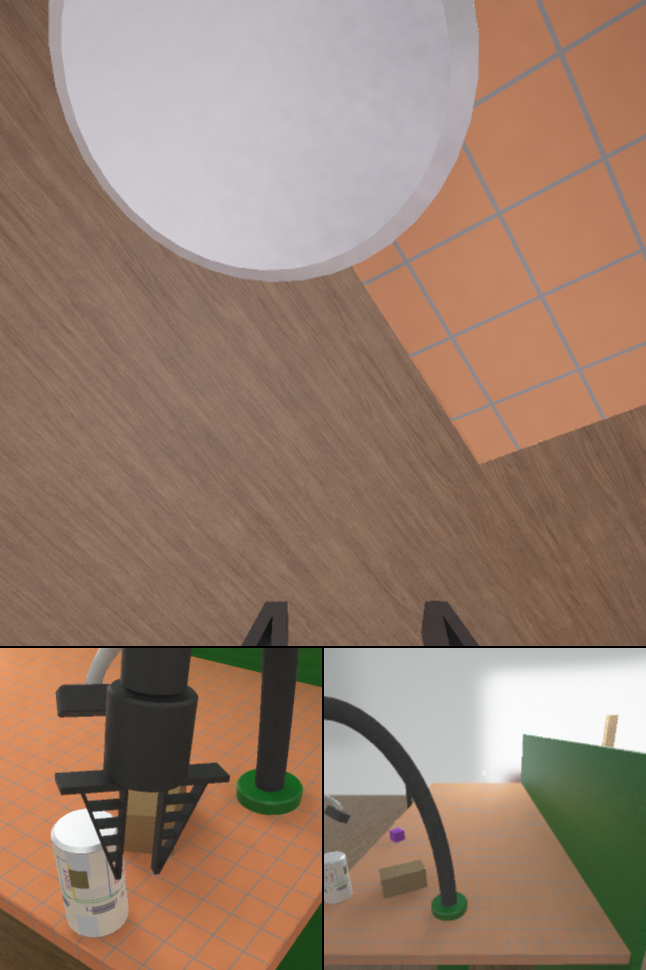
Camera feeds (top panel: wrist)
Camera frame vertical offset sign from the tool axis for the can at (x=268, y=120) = Up
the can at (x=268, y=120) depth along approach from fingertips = 1.3 centimeters
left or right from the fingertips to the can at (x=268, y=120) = Left
